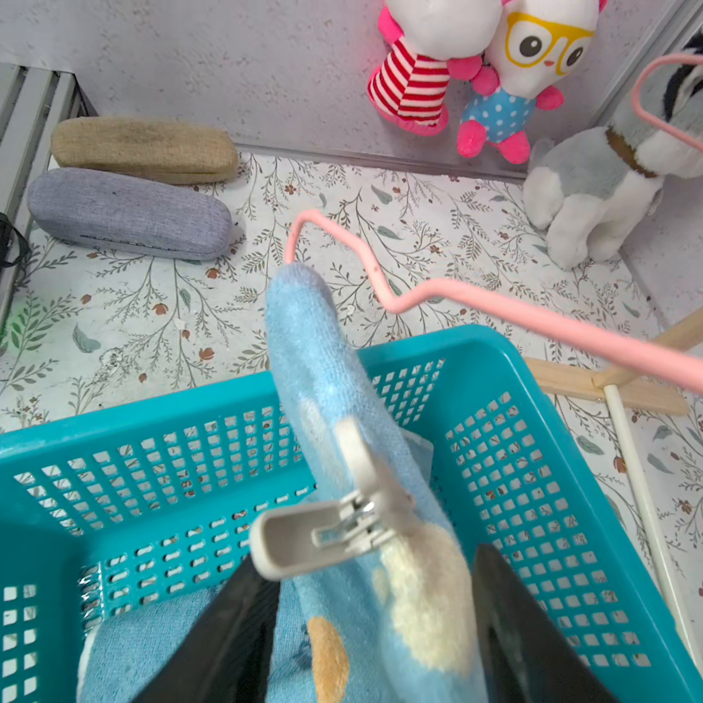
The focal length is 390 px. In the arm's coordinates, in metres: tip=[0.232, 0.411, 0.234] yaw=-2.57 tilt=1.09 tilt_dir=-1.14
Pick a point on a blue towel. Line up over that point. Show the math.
Blue towel: pixel (321, 365)
Spot straight below the gripper: (291, 610)
Offset right in the image ~ -0.016 m (measured in the arm's xy plane; from this camera angle, the point appears right of the landing spot)
Offset up in the image ~ 0.062 m
Image right, in the arm's axes = (cos(yaw), sin(yaw)) = (cos(-2.57), sin(-2.57)) = (-0.841, -0.541)
Image up, in the arm's axes = (-sin(yaw), cos(yaw)) = (0.541, -0.841)
Move = offset right * image right + offset up * image up = -0.016 * (-0.841, -0.541) + 0.062 * (0.541, -0.841) = (0.047, -0.043) m
Goal = tip + move = (0.232, 0.411) + (0.047, -0.043) = (0.279, 0.368) m
Distance to move = sqrt(0.047**2 + (-0.043)**2) = 0.064 m
Lined up before moving (within 0.02 m)? 0.064 >= 0.02, so no
